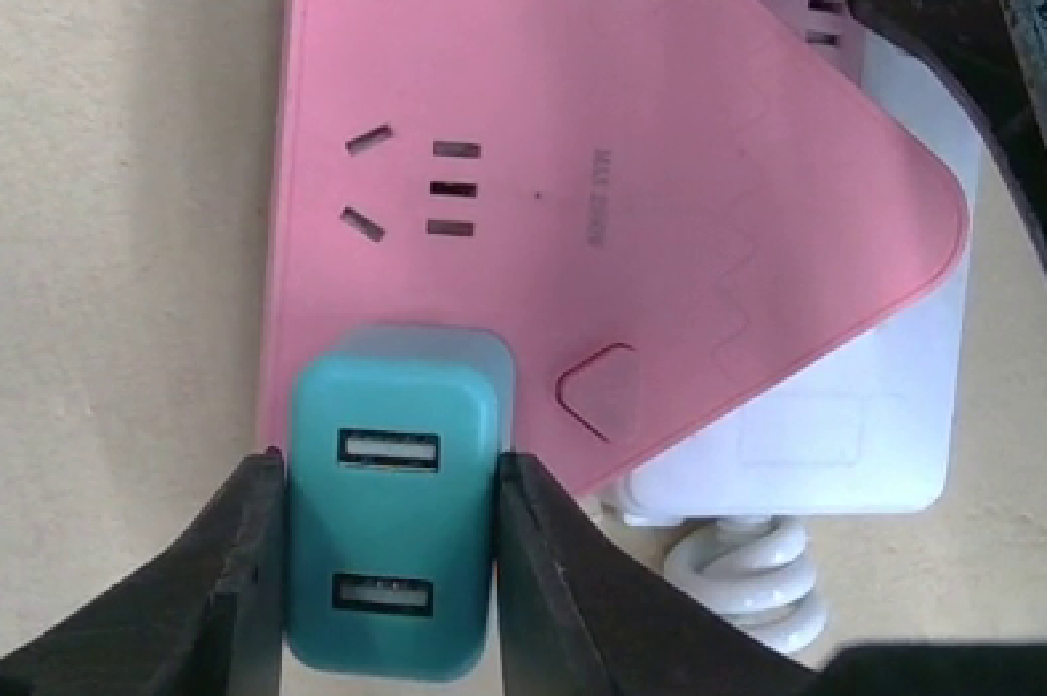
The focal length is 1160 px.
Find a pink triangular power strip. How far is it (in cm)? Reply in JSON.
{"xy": [596, 179], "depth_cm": 18.4}
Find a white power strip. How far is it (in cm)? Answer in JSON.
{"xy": [838, 444], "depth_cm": 23.6}
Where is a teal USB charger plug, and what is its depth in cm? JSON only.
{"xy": [407, 391], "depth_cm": 13.3}
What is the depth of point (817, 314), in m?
0.189
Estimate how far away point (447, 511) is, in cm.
13.3
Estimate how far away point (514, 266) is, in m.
0.184
